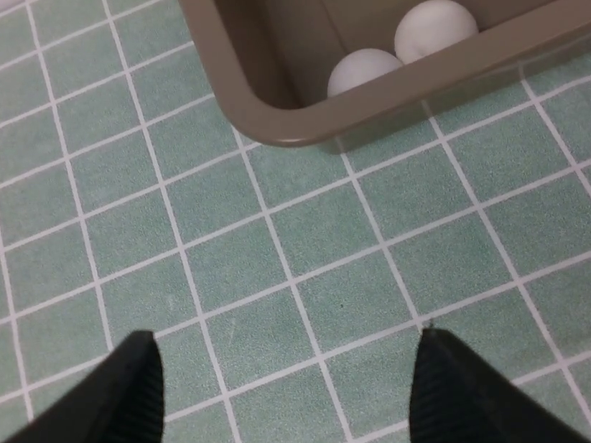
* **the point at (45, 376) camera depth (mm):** 318
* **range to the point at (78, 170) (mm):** 356
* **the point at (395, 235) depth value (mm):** 310
